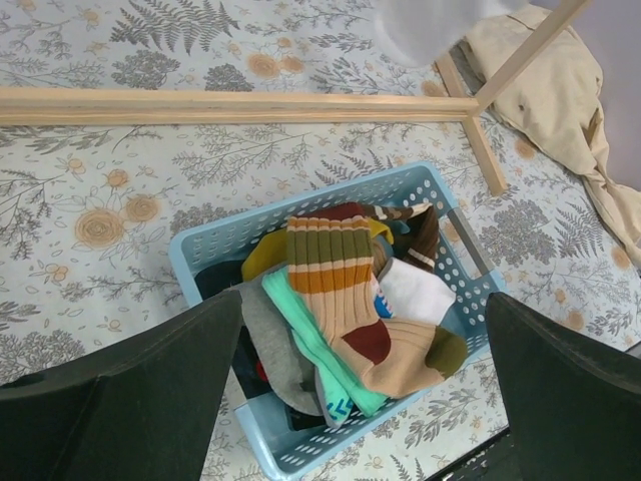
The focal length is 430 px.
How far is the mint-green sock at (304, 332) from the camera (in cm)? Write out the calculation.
Physical span ≈ 14.4 cm
Edge pixels: (263, 279), (369, 415)
Span in pixels = √((369 - 263)² + (415 - 279)²) = 172 px
Depth = focal length · physical span / span in pixels = 430 · 14.4 / 172 = 36.0 cm
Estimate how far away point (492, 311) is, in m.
0.143
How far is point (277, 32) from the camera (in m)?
0.585
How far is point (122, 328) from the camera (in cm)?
37.4
